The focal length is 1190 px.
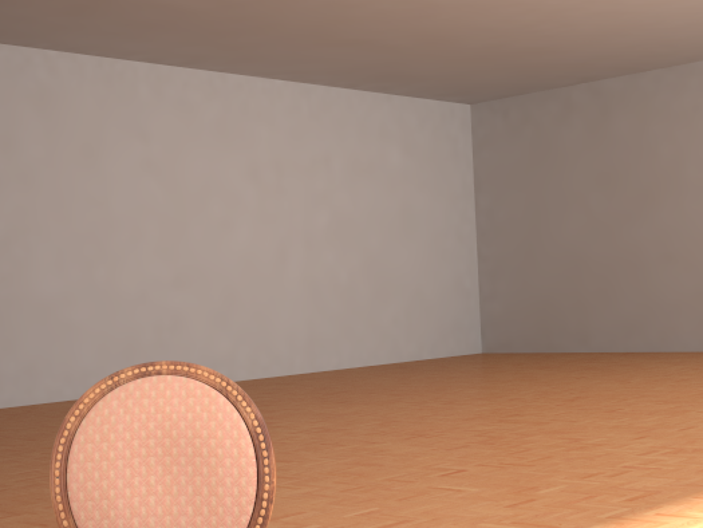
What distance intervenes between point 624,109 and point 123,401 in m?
16.2

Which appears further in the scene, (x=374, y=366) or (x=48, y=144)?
(x=374, y=366)

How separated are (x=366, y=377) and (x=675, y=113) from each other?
19.4ft

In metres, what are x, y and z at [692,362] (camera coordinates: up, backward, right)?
(-1.21, -14.56, 4.20)

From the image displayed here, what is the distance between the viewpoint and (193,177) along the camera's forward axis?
15.1m

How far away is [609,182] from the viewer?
1759cm

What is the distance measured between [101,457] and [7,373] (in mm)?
11597

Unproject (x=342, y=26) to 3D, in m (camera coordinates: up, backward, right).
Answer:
(2.61, -13.32, -0.10)

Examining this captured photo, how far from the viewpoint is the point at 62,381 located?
13543 mm

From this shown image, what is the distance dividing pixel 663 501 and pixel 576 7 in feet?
28.0

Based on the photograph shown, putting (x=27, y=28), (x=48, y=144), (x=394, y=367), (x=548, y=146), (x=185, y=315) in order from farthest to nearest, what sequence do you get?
(x=548, y=146), (x=394, y=367), (x=185, y=315), (x=48, y=144), (x=27, y=28)

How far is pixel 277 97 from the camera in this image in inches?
641

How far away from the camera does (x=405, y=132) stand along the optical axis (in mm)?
18155

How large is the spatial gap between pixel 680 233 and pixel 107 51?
8.23 m

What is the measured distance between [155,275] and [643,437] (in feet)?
26.7

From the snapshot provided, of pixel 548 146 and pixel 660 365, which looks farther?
pixel 548 146

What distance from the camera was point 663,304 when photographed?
16993 millimetres

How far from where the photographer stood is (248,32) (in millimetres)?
13399

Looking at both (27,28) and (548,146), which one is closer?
(27,28)

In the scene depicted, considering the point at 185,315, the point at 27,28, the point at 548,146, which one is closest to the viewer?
the point at 27,28

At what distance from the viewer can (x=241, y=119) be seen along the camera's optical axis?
15.8 meters

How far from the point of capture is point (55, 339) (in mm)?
13510

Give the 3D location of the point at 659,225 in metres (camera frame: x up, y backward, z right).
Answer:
(0.54, -17.04, 4.39)
